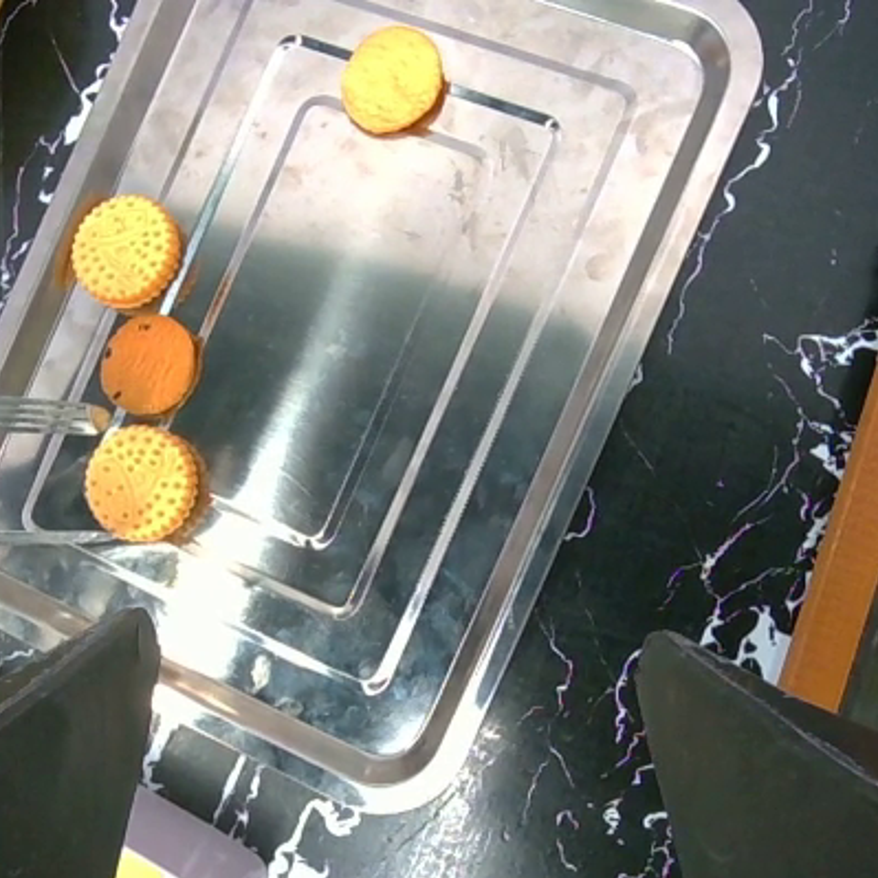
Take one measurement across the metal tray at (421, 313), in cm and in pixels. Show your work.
Real size ~ 25.6 cm
Opposite edges: (58, 190), (606, 430)
Size in pixels = sqrt((606 - 58)**2 + (430 - 190)**2) = 598 px
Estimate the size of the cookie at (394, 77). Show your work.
Real size ~ 4.4 cm
Opposite edges: (353, 119), (430, 42)
Size in pixels = sqrt((430 - 353)**2 + (119 - 42)**2) = 109 px
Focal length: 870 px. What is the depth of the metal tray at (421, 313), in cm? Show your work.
Distance = focal length * real size / size in pixels = 870 * 25.6 / 598 = 37.2 cm
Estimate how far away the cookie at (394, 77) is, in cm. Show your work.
Distance = focal length * real size / size in pixels = 870 * 4.4 / 109 = 35.1 cm
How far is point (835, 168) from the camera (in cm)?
33.0
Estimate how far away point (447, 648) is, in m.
0.34
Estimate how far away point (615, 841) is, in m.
0.33
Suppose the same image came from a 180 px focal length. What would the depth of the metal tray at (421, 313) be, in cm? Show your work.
Distance = focal length * real size / size in pixels = 180 * 25.6 / 598 = 7.7 cm
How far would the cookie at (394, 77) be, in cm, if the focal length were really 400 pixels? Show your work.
Distance = focal length * real size / size in pixels = 400 * 4.4 / 109 = 16.1 cm
